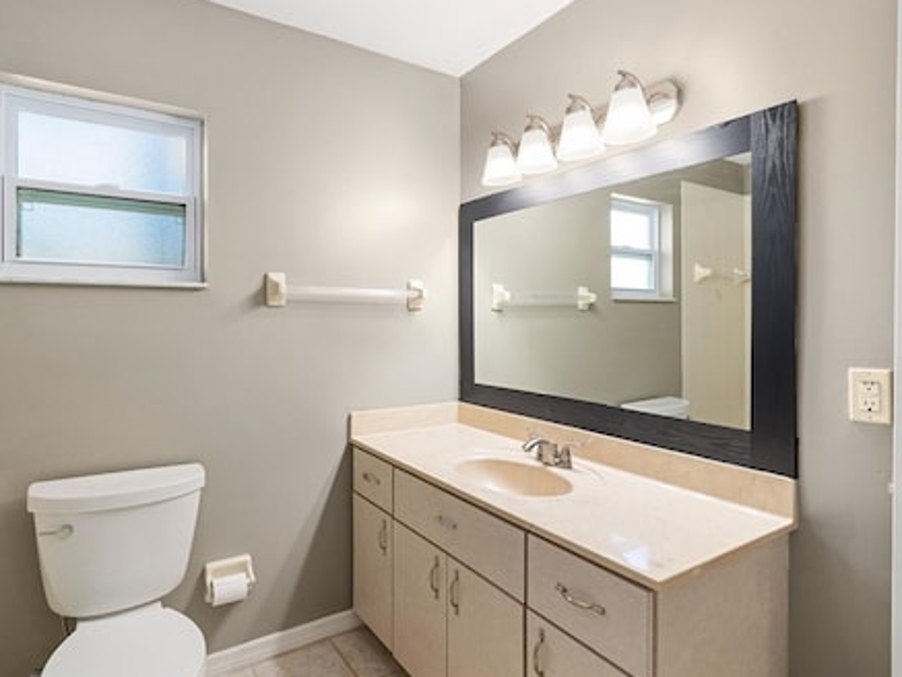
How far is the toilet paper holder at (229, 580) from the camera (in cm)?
182.6
